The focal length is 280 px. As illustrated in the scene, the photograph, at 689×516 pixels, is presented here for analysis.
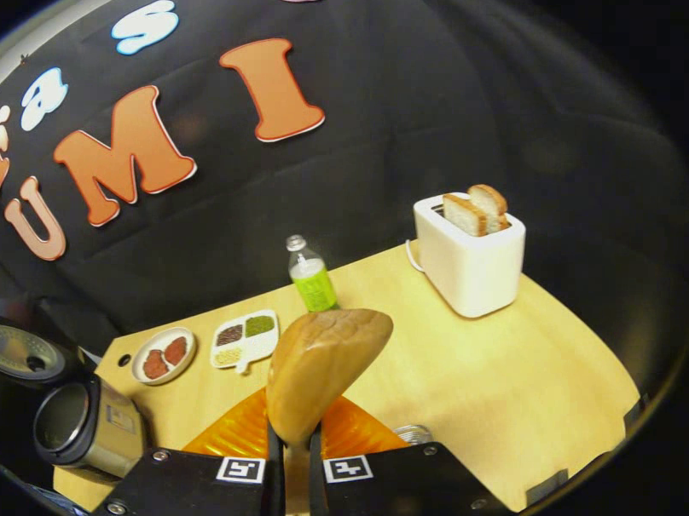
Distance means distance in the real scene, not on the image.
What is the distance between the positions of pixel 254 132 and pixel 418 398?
65.4 centimetres

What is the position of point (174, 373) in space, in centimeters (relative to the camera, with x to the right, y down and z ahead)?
(-35.4, 28.8, 45.4)

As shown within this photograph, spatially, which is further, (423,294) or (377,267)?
(377,267)

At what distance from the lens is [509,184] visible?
672 millimetres

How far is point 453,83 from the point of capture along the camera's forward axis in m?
0.542

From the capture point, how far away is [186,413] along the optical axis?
1.200 feet

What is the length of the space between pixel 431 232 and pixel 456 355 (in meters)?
0.238

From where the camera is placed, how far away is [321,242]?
70.3cm

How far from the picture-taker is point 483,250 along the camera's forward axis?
0.347 meters

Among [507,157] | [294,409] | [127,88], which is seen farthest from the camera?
[507,157]

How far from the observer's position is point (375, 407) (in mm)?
333

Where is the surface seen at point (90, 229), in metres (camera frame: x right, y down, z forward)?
(-0.684, -0.096, 0.501)

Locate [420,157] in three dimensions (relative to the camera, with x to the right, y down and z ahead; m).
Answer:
(0.205, -0.286, 0.639)

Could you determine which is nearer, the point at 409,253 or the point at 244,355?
the point at 244,355

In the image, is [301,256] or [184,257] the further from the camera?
[184,257]

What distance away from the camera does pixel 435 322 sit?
0.455 metres

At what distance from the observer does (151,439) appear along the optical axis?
29.8cm

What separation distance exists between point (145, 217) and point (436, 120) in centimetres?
79.8

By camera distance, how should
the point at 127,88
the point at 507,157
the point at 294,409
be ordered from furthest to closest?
the point at 507,157, the point at 127,88, the point at 294,409

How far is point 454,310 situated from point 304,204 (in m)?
0.429

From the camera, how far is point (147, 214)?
21.50 inches

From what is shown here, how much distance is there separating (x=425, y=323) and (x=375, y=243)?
336 mm

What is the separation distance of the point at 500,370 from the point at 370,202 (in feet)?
1.705
